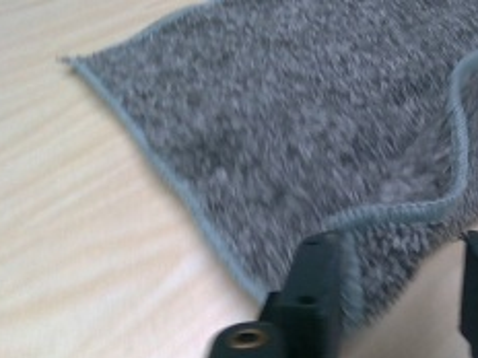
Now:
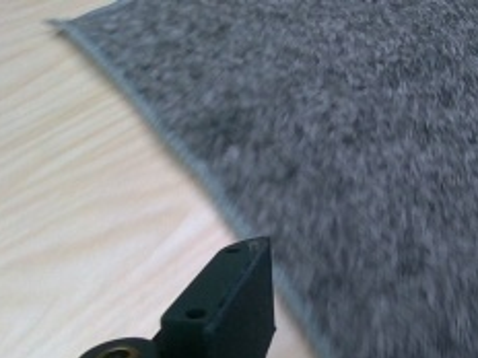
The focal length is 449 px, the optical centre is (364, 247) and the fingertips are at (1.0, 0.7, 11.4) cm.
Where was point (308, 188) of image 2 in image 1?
[296, 210]
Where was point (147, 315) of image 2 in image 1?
out of view
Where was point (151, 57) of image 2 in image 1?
[151, 86]
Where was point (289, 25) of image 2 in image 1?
[293, 51]
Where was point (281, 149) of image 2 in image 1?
[270, 169]
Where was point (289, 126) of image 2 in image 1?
[281, 146]
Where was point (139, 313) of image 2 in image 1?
out of view
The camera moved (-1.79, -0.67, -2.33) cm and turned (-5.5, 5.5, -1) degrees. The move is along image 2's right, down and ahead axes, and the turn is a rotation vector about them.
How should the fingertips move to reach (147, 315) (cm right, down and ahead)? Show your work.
Match in image 1: out of view, so can't triangulate
Depth ~ 16.2 cm
Right of the camera = (x - centre x) * depth / focal length = (147 - 364) * 16.2 / 449 = -7.8 cm
Down from the camera = (y - centre y) * depth / focal length = (315 - 247) * 16.2 / 449 = 2.5 cm
Offset = (right, down, depth) - fingertips = (-7.8, 2.5, 16.2) - (1.0, 0.7, 11.4) = (-8.8, 1.8, 4.8) cm
Would closing now pinch that exact spot? no
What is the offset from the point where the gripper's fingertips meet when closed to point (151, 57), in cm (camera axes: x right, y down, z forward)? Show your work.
Match in image 1: (151, 86)
Lens distortion: small
With the camera's turn undone = (151, 86) rotated by (5.5, -5.5, 1) degrees = (88, 21)
Shift in x = 88 - 151 = -63 px
Pixels from centre = 88 - 364 = -276 px
Depth = (focal length * move right - pixels from centre * move ahead) / shift = (449 * (-1.79) - (-276) * (-2.33)) / (-63) = (-803.71 - 643.08) / (-63) = -1446.79 / (-63) = 23.0 cm
Right of the camera = (x - centre x) * depth / focal length = (151 - 364) * 23.0 / 449 = -10.9 cm
Down from the camera = (y - centre y) * depth / focal length = (57 - 247) * 23.0 / 449 = -9.7 cm
Offset = (right, down, depth) - fingertips = (-10.9, -9.7, 23.0) - (1.0, 0.7, 11.4) = (-11.9, -10.4, 11.6) cm
Would closing now pinch that exact spot? no
